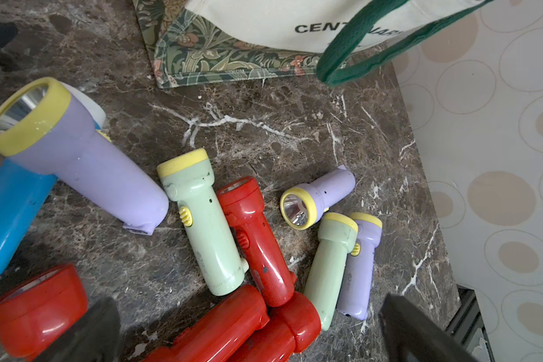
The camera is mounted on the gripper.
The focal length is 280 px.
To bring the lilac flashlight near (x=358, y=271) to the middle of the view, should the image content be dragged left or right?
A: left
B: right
A
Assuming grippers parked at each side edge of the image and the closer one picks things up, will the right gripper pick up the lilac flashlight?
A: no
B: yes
B
